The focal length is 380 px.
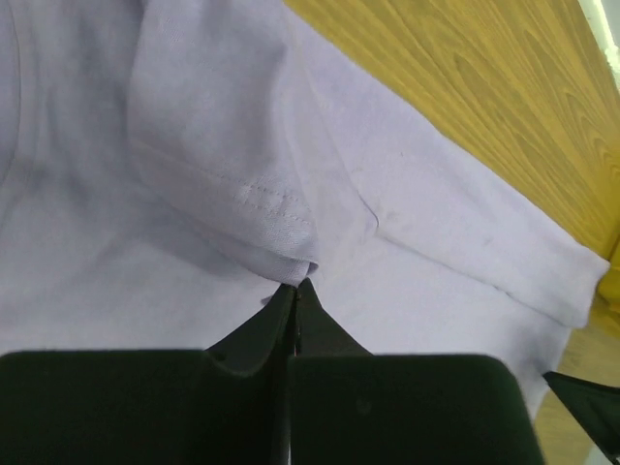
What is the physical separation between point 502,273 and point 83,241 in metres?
0.376

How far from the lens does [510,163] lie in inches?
14.16

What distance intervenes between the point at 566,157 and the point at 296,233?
397 mm

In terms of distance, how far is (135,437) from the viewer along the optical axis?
0.029 metres

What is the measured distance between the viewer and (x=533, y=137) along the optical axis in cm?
37.0

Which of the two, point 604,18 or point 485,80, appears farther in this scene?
point 604,18

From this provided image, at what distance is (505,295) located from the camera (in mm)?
412

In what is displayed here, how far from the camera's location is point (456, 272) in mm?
356

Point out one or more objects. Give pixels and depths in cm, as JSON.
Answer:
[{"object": "sleeve hem", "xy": [291, 232], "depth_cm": 14.8}]

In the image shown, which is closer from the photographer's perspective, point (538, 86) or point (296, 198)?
point (296, 198)

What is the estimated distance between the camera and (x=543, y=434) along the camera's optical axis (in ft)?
1.851

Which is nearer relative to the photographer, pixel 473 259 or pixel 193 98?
pixel 193 98

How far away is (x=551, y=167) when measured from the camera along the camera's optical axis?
0.401 meters

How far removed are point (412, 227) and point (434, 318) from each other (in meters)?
0.102

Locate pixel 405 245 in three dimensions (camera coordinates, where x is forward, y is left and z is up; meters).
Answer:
(0.310, -0.076, -0.007)

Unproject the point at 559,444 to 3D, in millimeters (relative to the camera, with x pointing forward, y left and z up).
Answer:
(608, -400, -335)

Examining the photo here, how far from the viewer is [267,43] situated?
17.7 cm

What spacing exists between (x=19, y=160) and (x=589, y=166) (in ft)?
1.764
